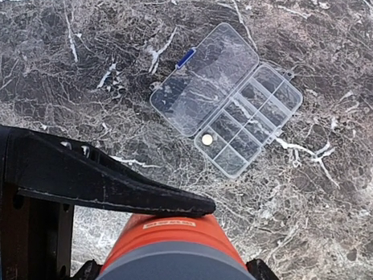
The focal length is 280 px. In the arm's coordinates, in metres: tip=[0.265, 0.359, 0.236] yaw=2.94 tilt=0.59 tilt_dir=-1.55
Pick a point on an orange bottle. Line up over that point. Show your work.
Orange bottle: pixel (168, 232)
Spot straight below the gripper: (173, 274)
Offset right in the image ≈ 0.001 m
Offset up in the image ≈ 0.021 m
Image right, in the arm's axes = (cos(yaw), sin(yaw)) = (cos(2.94), sin(2.94)) = (-0.980, 0.200)
Image up, in the arm's axes = (-sin(yaw), cos(yaw)) = (-0.200, -0.980)
Move = offset right * image right + offset up * image up = 0.001 * (-0.980, 0.200) + 0.021 * (-0.200, -0.980) = (-0.005, -0.020) m
New position = tip + move = (0.265, 0.359) + (-0.005, -0.020) = (0.260, 0.339) m
Length of the move = sqrt((-0.005)^2 + (-0.020)^2) = 0.021 m
Lined up to begin with (within 0.02 m)? 0.021 >= 0.02, so no
